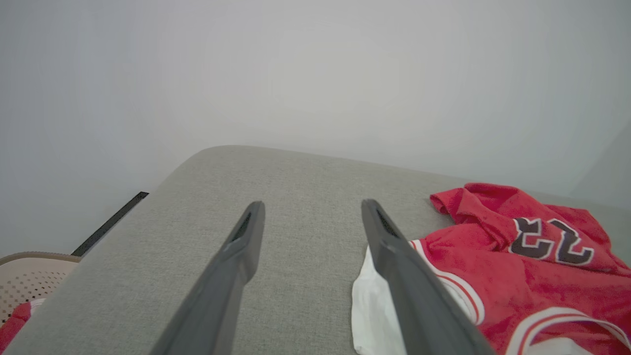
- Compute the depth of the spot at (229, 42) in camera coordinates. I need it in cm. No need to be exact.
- 55 centimetres.
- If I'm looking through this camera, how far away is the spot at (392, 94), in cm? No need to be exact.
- Close to 59 centimetres.
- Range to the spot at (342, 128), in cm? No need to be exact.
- The spot at (342, 128) sits about 65 centimetres away.
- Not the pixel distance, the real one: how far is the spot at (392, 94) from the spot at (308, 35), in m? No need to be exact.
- Looks like 0.24 metres.
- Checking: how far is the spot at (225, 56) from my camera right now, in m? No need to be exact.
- Roughly 0.57 metres.
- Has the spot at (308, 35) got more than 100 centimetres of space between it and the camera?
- no
